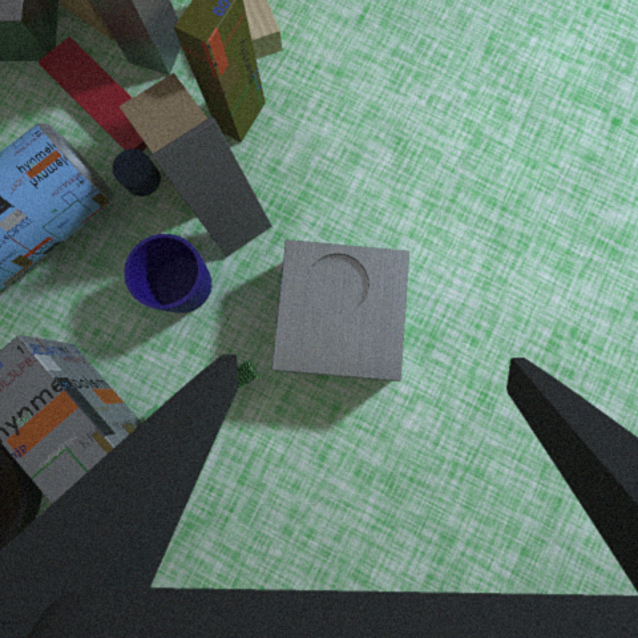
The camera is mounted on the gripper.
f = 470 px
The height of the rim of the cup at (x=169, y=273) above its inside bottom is 4.1cm.
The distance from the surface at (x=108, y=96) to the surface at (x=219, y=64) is 13.5cm.
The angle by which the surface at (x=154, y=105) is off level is 0 deg.
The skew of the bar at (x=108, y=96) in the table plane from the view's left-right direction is 45 deg.
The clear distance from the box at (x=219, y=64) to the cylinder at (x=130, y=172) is 5.7cm.
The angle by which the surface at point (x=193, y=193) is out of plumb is 23 deg.
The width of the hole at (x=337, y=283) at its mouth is 4.3cm.
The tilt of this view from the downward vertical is 8 deg.
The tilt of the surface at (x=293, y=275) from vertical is 90 deg.
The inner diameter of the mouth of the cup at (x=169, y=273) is 4.7cm.
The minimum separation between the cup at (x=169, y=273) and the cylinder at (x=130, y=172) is 5.3cm.
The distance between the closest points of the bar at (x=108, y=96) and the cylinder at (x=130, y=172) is 0.4cm.
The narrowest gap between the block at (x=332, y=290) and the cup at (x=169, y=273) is 5.4cm.
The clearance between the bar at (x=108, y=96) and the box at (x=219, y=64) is 4.2cm.
